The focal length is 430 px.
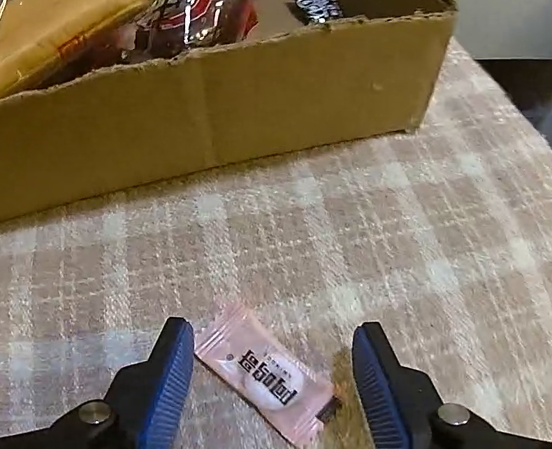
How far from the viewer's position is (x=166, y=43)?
0.140 m

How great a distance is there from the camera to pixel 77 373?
12.6 cm

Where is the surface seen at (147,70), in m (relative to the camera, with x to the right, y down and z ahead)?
(-0.037, -0.045, 0.115)

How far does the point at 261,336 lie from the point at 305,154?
81 millimetres

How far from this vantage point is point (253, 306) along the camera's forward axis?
141mm

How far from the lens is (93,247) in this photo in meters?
0.152

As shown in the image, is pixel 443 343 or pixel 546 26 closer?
pixel 443 343

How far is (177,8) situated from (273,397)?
13.5cm

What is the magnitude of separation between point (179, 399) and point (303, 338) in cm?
4.9

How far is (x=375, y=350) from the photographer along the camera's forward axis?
10.4cm

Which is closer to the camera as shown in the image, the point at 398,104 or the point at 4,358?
the point at 4,358

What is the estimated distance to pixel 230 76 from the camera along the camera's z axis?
0.422 feet

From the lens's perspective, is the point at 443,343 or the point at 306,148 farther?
the point at 306,148

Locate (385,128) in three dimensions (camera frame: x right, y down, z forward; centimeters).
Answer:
(4.8, -4.2, 18.1)

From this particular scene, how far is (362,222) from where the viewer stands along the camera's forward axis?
0.160m

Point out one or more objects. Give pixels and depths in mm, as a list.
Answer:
- shallow cardboard box (161, 131): 141 mm
- pink packet (267, 377): 125 mm

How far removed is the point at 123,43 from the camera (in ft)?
0.498

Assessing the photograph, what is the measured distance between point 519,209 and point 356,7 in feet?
0.458
